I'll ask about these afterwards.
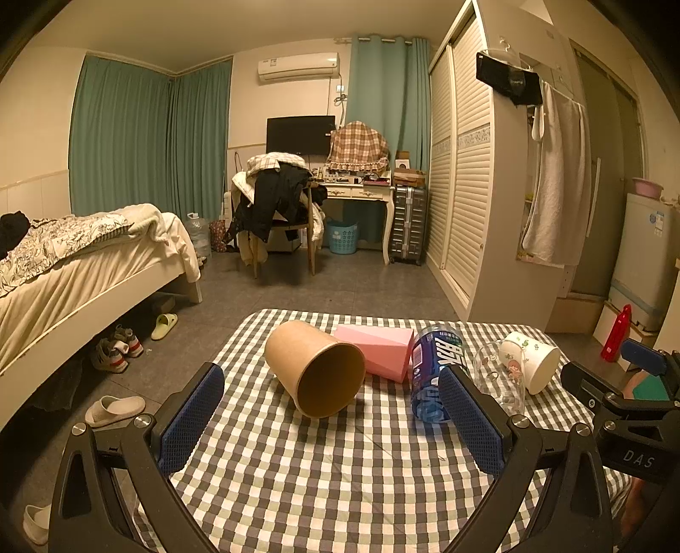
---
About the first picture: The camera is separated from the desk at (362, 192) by 2158 mm.
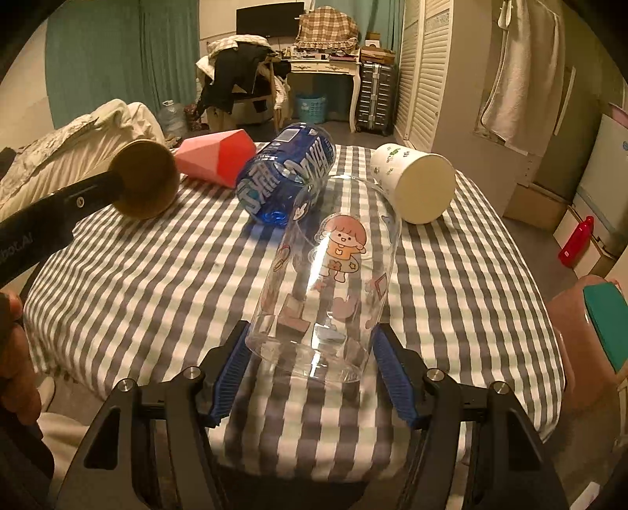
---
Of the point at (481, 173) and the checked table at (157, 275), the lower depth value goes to the checked table at (157, 275).
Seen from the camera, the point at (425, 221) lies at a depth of 214 mm.
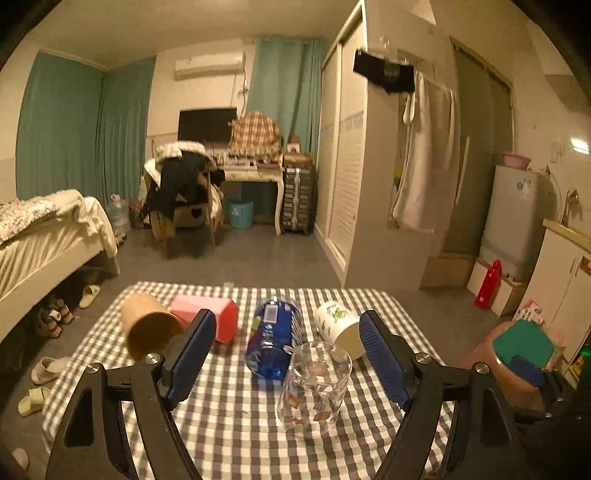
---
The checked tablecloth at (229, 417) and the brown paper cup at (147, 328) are 185 mm apart.
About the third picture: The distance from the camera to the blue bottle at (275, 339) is 244 mm.
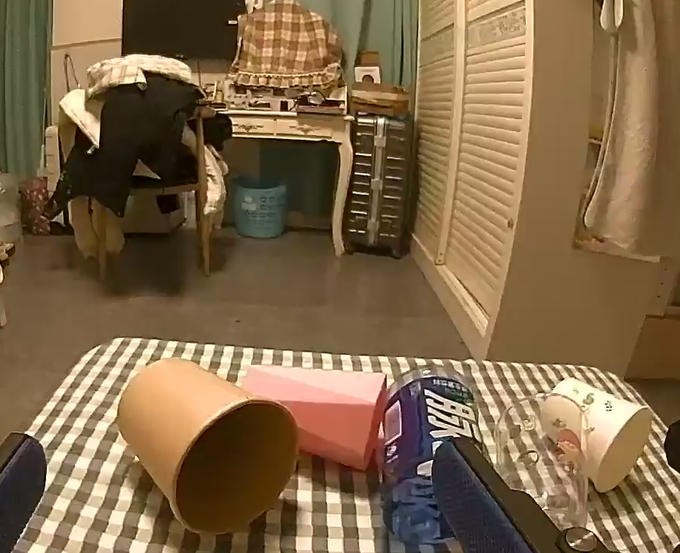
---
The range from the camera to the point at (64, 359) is 1231 mm.
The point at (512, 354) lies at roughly 1405 mm from the camera.
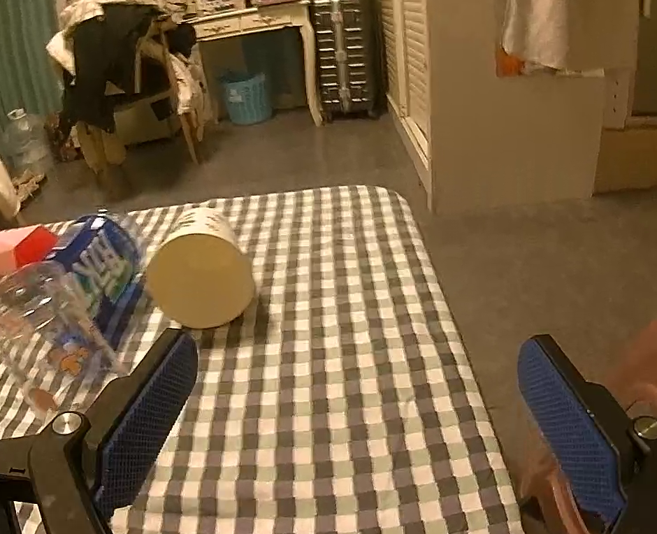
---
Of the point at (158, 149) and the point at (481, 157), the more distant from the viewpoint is the point at (158, 149).
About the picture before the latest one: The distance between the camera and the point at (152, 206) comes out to 2240 mm.
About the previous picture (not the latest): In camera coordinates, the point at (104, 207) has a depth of 1709 mm.
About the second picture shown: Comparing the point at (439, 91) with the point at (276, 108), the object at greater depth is the point at (276, 108).
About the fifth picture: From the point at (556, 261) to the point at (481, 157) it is 395 mm.
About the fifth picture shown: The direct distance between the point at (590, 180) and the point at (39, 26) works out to 3572 mm.
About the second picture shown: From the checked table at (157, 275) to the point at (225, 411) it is 142 mm.
